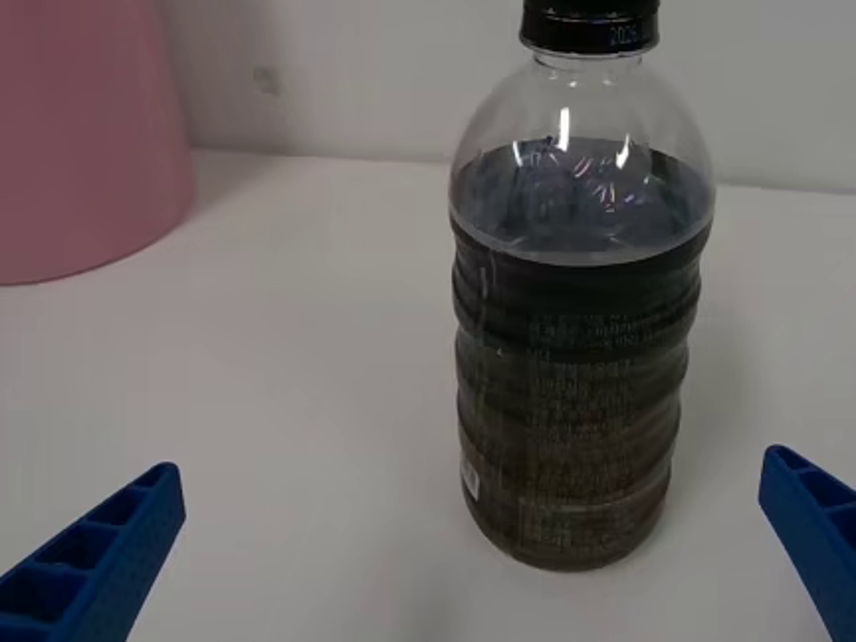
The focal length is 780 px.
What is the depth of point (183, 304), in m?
0.37
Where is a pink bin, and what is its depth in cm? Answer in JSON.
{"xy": [72, 14], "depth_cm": 35.2}
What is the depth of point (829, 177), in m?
0.45
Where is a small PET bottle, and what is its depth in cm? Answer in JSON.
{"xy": [577, 272], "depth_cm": 18.3}
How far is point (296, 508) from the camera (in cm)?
27.0
